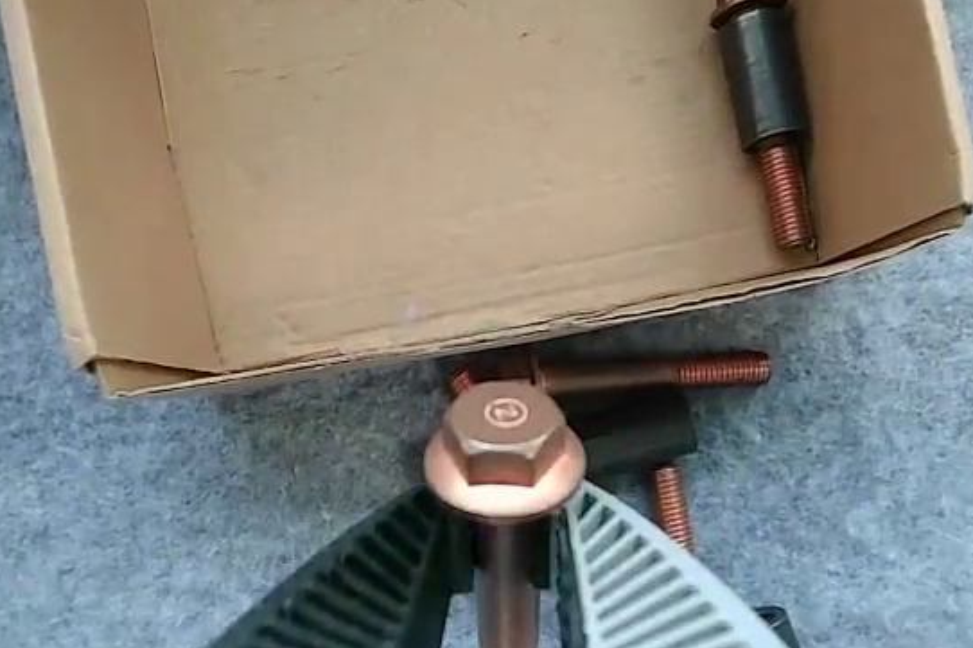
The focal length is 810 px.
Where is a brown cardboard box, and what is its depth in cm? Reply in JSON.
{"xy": [401, 135], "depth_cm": 22.0}
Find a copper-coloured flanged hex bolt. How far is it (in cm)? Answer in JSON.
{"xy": [505, 458], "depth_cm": 10.7}
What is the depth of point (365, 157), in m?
0.219
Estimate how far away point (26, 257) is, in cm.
22.0
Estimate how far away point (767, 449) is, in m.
0.207
